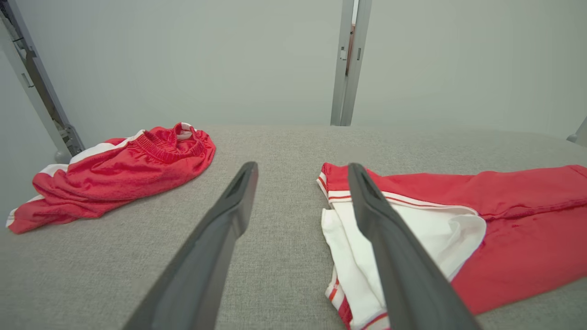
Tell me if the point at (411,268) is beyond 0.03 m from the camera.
yep

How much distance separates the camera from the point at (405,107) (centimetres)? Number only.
79.2

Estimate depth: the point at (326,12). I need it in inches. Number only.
25.2

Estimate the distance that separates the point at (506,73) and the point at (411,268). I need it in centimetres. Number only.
101.2

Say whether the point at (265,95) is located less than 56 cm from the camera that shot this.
nope

